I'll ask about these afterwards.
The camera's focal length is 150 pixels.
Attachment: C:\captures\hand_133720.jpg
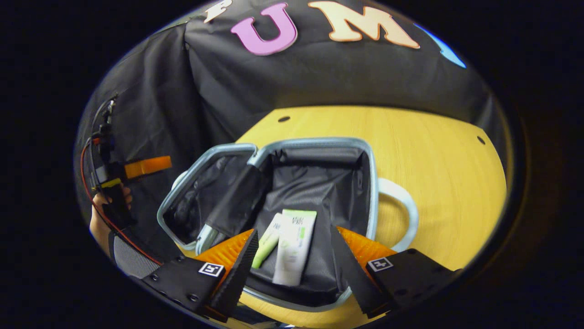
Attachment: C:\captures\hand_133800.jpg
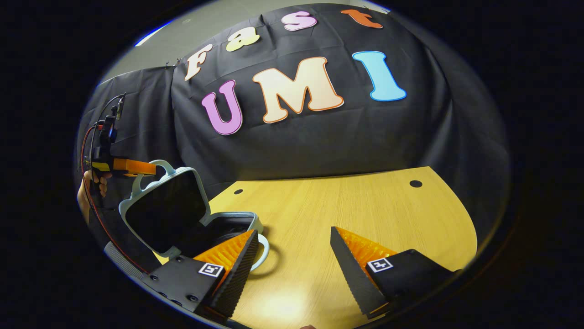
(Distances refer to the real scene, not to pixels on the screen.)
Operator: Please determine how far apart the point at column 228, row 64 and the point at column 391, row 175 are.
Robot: about 107.5 cm
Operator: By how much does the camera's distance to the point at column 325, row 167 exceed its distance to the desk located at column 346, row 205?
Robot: about 20.8 cm
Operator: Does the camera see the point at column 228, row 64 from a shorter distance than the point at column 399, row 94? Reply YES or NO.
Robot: NO
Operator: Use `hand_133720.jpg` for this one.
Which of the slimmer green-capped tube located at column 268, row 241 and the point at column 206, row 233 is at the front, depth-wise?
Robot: the point at column 206, row 233
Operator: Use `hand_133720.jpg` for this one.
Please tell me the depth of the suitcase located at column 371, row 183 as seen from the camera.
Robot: about 18.7 cm
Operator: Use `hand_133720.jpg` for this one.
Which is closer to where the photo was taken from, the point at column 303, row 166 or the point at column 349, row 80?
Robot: the point at column 303, row 166
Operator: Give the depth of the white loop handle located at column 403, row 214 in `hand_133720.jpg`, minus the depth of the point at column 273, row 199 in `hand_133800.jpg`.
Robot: -41.6 cm
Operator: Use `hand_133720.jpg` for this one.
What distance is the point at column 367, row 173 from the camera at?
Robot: about 21.5 cm
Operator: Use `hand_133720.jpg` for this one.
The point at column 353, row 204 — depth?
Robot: about 23.3 cm
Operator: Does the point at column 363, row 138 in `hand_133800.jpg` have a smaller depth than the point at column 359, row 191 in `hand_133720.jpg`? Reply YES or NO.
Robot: NO
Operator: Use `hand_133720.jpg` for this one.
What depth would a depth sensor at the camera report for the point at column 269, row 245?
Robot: about 20.8 cm
